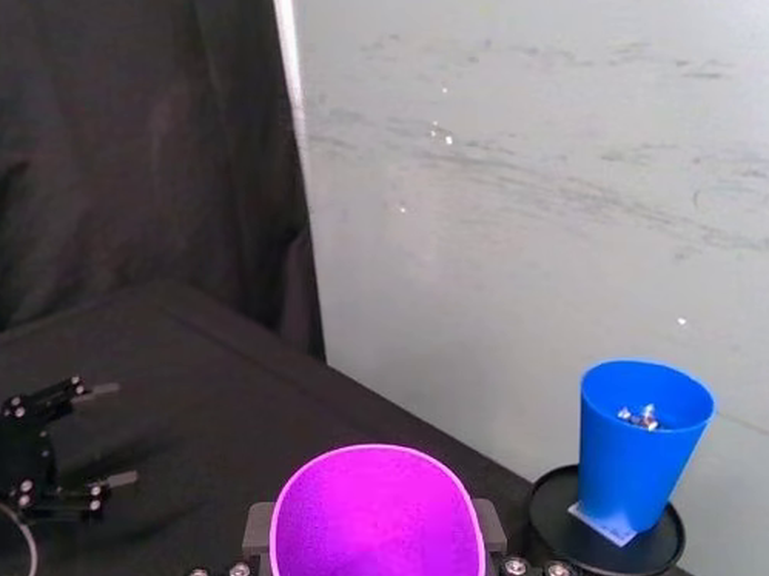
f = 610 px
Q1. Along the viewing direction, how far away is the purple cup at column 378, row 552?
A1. 17.0 cm

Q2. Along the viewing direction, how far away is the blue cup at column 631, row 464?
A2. 30.3 cm

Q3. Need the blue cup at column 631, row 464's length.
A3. 9.2 cm

